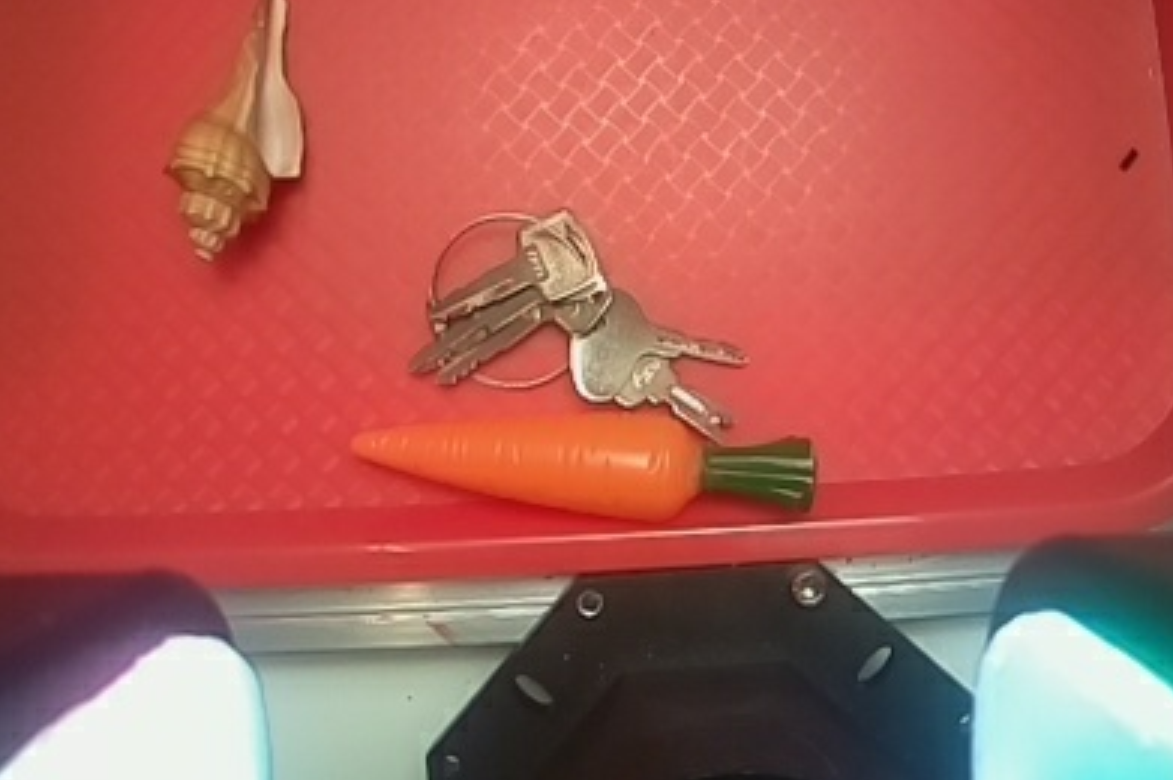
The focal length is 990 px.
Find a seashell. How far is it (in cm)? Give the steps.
Pixel: (238, 145)
Endpoints: (210, 105), (302, 157)
Apparent size = √((302 - 210)² + (157 - 105)²) = 106 px
Real size ≈ 2.8 cm
Distance = focal length × real size / apparent size = 990 × 2.8 / 106 = 26.2 cm
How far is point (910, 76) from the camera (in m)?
0.293
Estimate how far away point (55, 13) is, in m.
0.298
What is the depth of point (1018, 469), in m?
0.281
